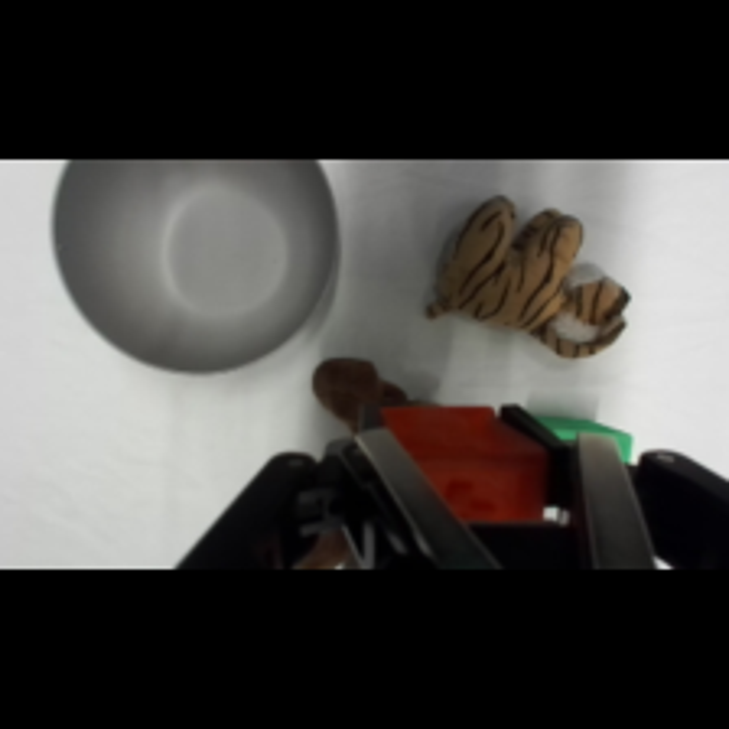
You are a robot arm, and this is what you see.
**Please report the distance between the lens and the spot at pixel 76,525. Round it.**
The spot at pixel 76,525 appears at a camera distance of 12 inches.

**How far back from the lens is the spot at pixel 216,401? Round it.**
The depth of the spot at pixel 216,401 is 12 inches.

**Please estimate how far the spot at pixel 183,222 lies from the spot at pixel 164,248. Round it.**
The spot at pixel 164,248 lies at a distance from the spot at pixel 183,222 of about 1 inch.

**What is the direct line distance between the spot at pixel 216,401 and the spot at pixel 154,294? Round it.**
distance from the spot at pixel 216,401 to the spot at pixel 154,294 is roughly 4 inches

**Range to the spot at pixel 154,294? Round it.**
The z-distance from the camera to the spot at pixel 154,294 is 11 inches.

**Distance of the spot at pixel 707,297 relative to the spot at pixel 652,388? Round it.**
The real-world distance between the spot at pixel 652,388 and the spot at pixel 707,297 is approximately 3 inches.

